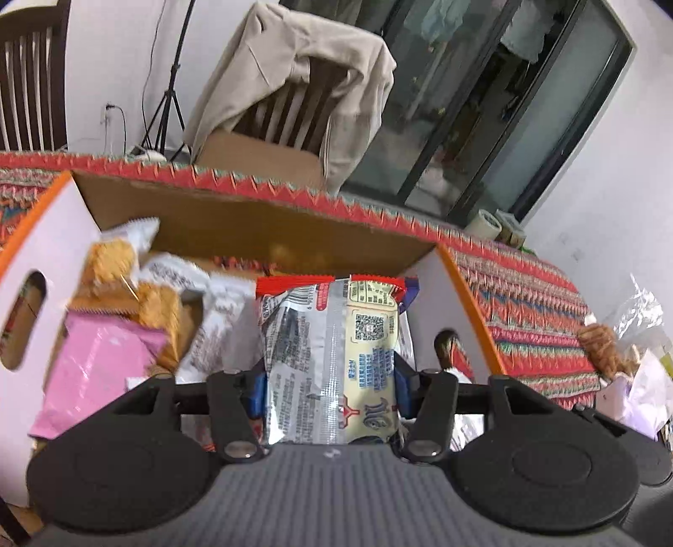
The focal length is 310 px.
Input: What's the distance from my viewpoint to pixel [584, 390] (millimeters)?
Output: roughly 330 millimeters
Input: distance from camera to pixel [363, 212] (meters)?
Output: roughly 0.391 meters
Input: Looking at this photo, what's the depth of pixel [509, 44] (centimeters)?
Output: roughly 171.0 centimeters
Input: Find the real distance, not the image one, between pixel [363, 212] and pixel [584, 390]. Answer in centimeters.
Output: roughly 41.8 centimeters
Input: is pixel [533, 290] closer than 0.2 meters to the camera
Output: no
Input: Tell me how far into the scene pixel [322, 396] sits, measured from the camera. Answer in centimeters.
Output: roughly 11.3 centimeters
